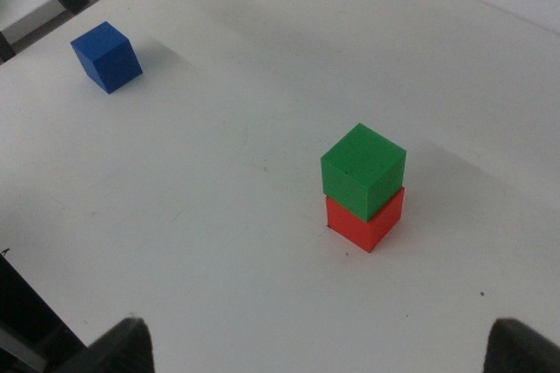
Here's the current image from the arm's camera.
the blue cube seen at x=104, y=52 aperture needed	59 millimetres.
